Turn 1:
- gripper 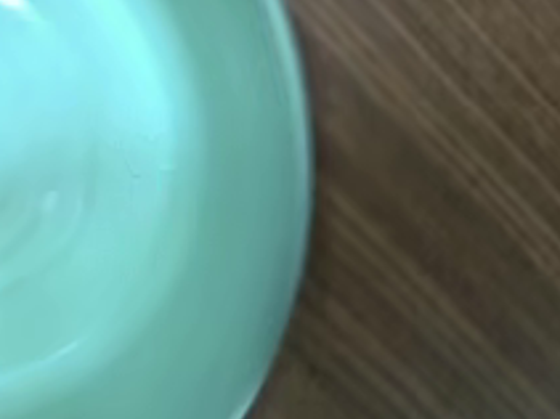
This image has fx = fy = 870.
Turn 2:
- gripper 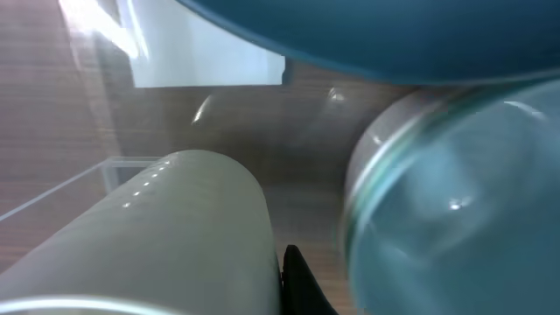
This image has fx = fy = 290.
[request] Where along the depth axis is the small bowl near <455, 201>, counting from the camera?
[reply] 0.140 m
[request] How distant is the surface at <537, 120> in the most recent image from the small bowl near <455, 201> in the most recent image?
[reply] 0.048 m
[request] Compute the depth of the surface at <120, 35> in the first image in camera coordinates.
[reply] 0.147 m
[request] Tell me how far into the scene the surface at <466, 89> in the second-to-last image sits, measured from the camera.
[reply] 0.155 m
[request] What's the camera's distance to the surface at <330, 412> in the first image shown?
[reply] 0.162 m
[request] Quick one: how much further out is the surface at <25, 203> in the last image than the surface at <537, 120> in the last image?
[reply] 0.056 m
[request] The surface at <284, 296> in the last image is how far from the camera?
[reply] 0.069 m
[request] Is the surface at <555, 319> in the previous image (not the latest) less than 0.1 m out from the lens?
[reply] no
